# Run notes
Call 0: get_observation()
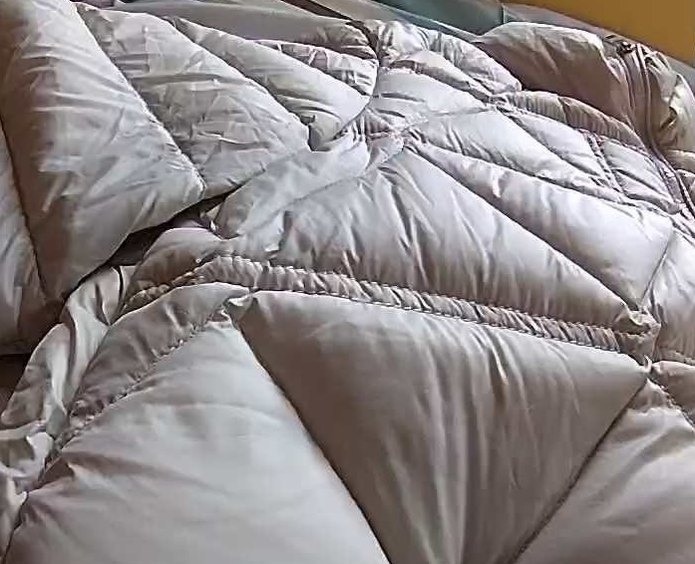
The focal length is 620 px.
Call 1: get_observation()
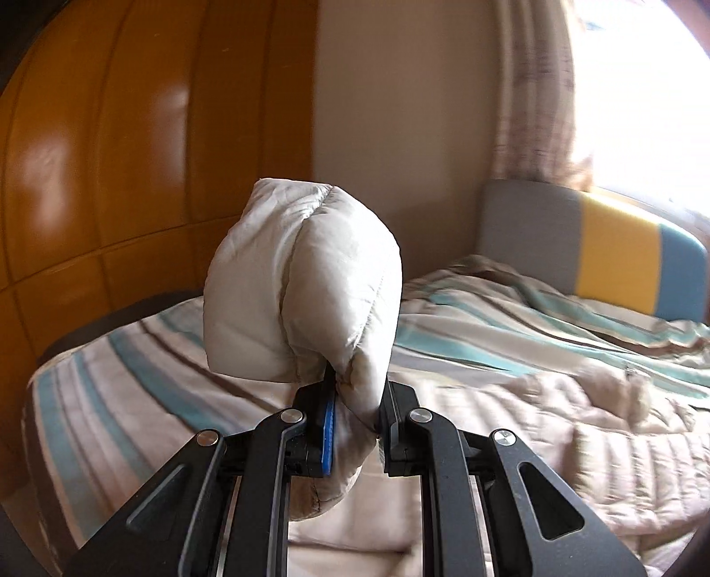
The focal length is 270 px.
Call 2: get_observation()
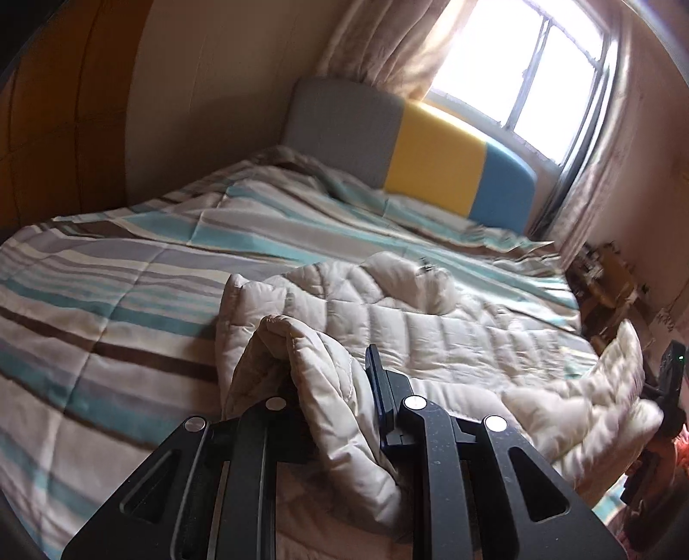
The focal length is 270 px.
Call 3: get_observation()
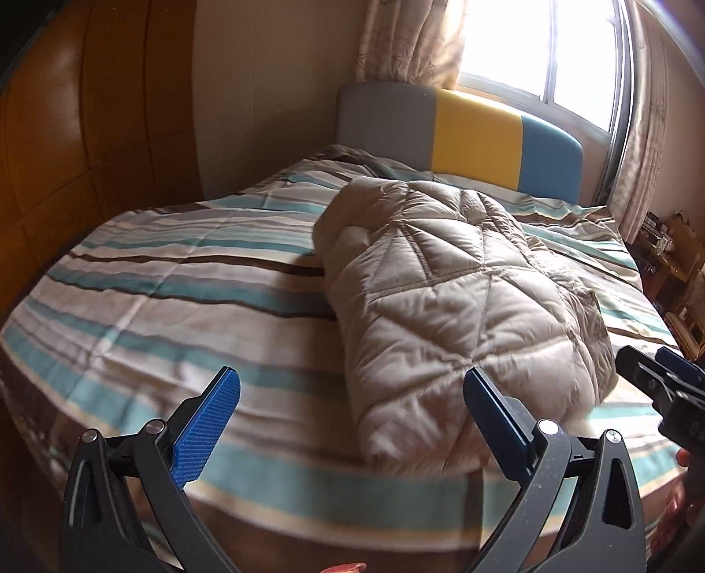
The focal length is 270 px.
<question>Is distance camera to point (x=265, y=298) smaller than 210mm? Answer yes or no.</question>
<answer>no</answer>
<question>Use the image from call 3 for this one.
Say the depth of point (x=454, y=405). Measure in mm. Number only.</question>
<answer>146</answer>
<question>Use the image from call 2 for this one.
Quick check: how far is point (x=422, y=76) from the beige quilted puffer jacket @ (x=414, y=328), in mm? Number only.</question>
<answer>1054</answer>
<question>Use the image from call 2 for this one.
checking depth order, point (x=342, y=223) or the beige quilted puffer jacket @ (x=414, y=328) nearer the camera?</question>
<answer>beige quilted puffer jacket @ (x=414, y=328)</answer>
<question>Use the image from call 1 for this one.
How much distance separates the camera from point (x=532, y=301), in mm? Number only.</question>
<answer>695</answer>
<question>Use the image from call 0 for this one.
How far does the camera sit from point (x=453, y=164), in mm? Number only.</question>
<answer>192</answer>
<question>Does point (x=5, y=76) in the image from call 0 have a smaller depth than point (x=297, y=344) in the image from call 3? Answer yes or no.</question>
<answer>yes</answer>
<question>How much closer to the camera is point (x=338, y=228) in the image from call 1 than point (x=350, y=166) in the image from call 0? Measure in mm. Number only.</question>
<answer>78</answer>
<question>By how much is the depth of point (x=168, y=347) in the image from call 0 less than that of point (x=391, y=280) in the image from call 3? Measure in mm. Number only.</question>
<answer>109</answer>
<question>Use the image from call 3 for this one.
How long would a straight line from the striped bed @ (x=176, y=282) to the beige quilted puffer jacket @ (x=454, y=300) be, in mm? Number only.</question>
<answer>363</answer>
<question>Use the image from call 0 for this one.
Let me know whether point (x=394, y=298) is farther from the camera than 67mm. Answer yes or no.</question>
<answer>yes</answer>
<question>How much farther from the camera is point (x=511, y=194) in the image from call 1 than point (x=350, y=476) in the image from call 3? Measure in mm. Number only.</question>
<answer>605</answer>
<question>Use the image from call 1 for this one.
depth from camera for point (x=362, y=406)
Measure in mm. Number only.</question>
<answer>85</answer>
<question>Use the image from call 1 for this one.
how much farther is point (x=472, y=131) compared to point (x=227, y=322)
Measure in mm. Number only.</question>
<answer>870</answer>
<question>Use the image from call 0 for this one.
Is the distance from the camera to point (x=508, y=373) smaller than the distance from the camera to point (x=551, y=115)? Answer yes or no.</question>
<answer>yes</answer>
